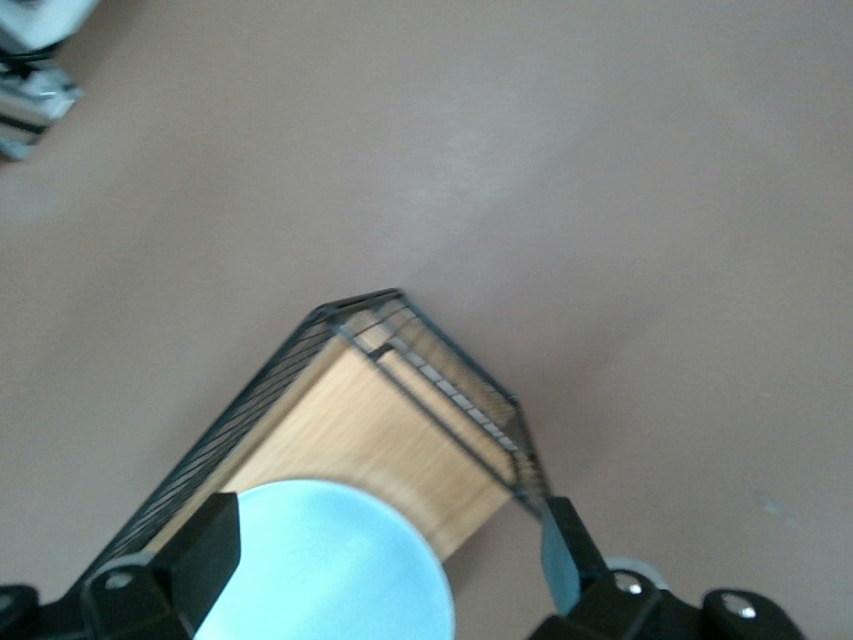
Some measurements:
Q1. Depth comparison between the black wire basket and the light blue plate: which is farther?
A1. The light blue plate.

